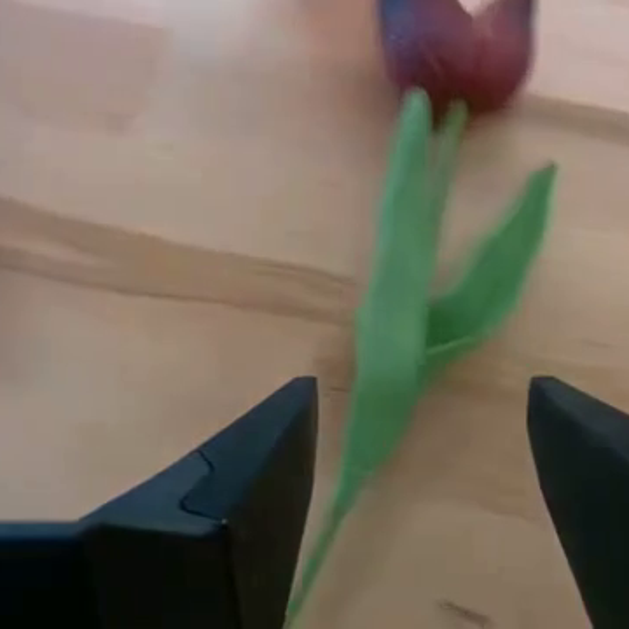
[request] Determine whether the green stem at [383, 374] is within 3 inches of the end-effector fingertips.
[reply] Yep
